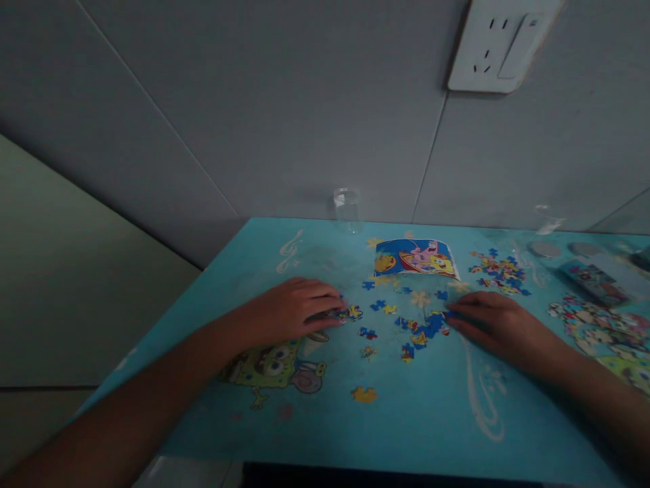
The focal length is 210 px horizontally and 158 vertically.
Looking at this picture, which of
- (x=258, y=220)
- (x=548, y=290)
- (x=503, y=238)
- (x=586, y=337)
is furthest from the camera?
(x=258, y=220)

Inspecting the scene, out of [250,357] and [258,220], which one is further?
[258,220]

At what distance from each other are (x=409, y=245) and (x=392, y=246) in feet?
0.10

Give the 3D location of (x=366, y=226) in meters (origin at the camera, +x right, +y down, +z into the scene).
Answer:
(0.094, -0.053, 0.467)

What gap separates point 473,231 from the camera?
403 millimetres

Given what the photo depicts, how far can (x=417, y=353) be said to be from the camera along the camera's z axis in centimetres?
25.1

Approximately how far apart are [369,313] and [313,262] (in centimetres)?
15.7

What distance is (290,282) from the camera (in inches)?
12.11

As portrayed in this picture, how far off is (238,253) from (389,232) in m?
0.30

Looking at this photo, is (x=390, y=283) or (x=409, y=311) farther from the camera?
(x=390, y=283)

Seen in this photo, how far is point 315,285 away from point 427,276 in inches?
7.35

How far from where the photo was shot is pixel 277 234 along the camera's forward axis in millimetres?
480

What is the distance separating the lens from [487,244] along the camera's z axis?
36.8 cm

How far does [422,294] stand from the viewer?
31.2 cm

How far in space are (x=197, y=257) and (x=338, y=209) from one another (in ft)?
1.50

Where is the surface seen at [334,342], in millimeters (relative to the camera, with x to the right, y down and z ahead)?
(14, 175, 285)

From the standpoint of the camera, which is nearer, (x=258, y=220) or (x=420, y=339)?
(x=420, y=339)

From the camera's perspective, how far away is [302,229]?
48.1cm

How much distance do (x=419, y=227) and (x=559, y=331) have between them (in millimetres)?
327

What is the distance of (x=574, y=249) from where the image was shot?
323mm

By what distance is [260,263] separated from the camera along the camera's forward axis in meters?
0.42

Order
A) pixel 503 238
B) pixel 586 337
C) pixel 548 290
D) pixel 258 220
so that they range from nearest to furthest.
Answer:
pixel 586 337 < pixel 548 290 < pixel 503 238 < pixel 258 220

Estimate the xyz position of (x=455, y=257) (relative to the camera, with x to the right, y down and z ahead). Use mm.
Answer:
(248, 33, 359)
